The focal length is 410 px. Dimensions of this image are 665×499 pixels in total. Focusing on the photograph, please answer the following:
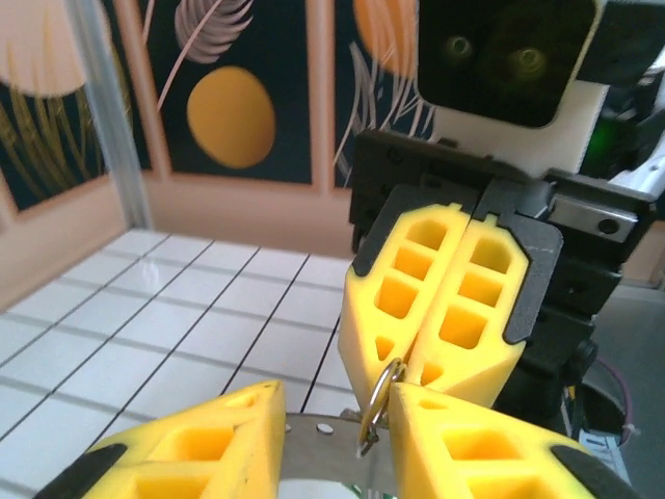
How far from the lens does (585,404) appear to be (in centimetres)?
47.4

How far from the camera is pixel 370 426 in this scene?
0.324 ft

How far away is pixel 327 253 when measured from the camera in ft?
2.723

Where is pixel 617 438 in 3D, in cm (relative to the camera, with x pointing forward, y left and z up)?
(43.3, -30.6, -19.8)

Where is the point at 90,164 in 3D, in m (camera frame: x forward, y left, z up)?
(0.797, 0.469, 0.170)

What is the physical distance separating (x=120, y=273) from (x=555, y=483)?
2.533 feet

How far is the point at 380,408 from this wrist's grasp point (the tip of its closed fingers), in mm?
12

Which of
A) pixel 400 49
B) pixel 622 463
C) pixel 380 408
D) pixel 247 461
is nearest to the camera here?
pixel 247 461

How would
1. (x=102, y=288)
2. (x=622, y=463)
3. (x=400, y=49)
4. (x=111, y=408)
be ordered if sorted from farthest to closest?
(x=102, y=288) → (x=400, y=49) → (x=111, y=408) → (x=622, y=463)

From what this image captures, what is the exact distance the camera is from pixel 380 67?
649mm

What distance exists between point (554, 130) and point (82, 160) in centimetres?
85.6

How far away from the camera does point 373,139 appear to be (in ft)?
0.491

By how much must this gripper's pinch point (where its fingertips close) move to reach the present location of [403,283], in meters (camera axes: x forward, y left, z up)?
(0.022, -0.019, 0.025)

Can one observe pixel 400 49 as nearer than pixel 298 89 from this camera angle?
Yes

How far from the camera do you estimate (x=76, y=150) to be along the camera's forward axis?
762mm

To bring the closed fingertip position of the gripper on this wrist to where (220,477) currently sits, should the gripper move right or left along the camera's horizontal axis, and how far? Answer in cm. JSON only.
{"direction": "left", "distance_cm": 1.7}

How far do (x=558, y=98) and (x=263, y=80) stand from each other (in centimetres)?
67.2

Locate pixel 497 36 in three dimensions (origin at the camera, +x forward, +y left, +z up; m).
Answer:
(0.107, -0.044, 0.057)

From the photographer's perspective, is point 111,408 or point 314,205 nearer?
point 111,408

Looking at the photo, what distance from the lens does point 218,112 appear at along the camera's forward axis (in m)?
0.760

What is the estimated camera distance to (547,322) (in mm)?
155

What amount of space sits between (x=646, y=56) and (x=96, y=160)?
2.952 feet

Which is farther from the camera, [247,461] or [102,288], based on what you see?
[102,288]

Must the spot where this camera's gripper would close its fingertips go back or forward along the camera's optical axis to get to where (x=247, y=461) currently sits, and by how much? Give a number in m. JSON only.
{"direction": "back", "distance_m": 0.033}

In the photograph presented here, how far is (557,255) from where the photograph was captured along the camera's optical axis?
116mm

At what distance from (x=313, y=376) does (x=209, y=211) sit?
489 mm

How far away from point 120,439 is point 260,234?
0.800 metres
